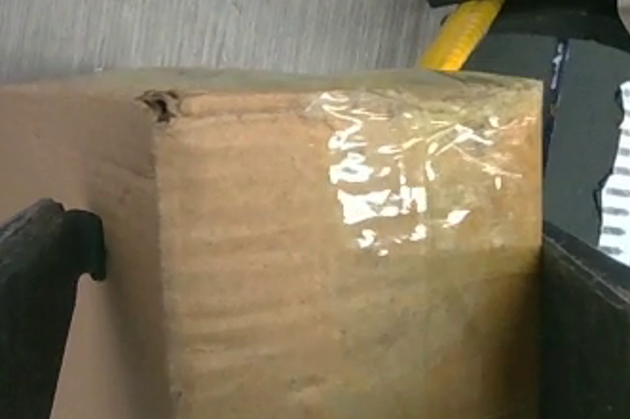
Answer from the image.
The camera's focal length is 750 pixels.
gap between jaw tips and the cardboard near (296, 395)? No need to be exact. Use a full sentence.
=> The cardboard near (296, 395) lies roughly 5 centimetres from the fingertips.
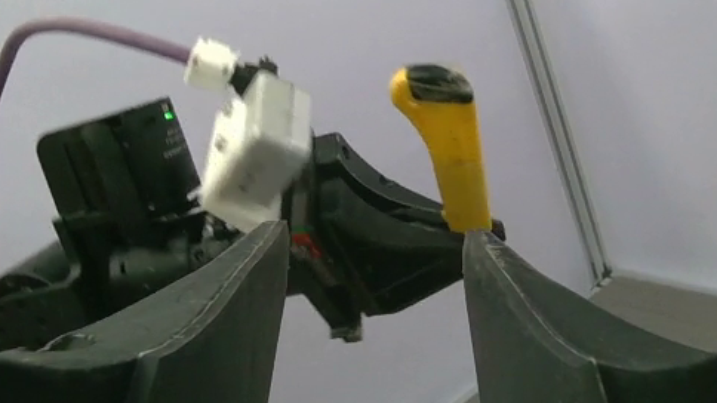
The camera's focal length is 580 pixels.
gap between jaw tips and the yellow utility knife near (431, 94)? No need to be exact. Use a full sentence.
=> The yellow utility knife near (431, 94) lies roughly 9 centimetres from the fingertips.
